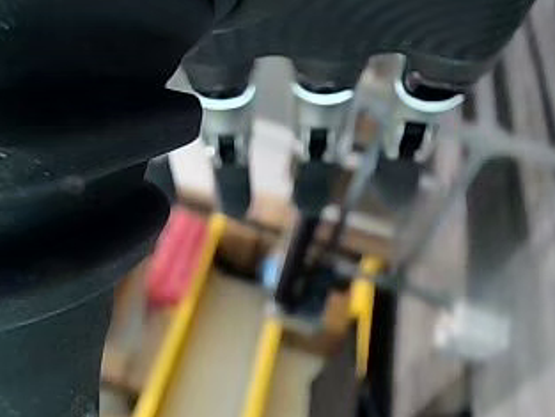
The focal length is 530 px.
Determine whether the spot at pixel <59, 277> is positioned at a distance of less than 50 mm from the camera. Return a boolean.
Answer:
False
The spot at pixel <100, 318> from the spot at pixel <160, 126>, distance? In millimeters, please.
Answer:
About 33 mm.
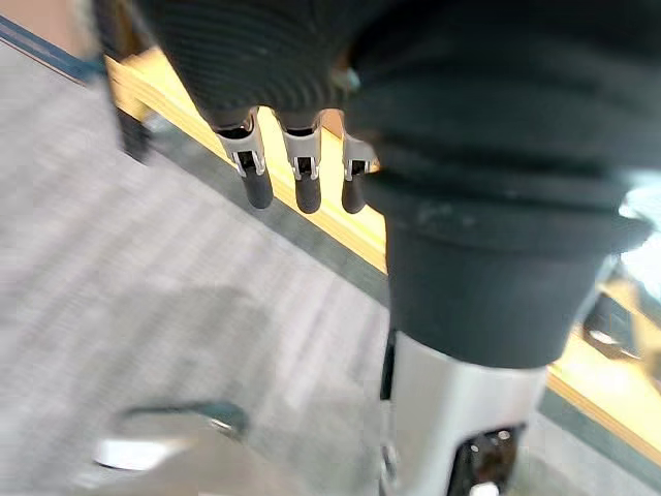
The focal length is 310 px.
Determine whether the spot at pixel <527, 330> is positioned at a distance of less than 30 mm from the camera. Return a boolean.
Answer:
False
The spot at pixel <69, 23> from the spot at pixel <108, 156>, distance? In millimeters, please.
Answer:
About 221 mm.
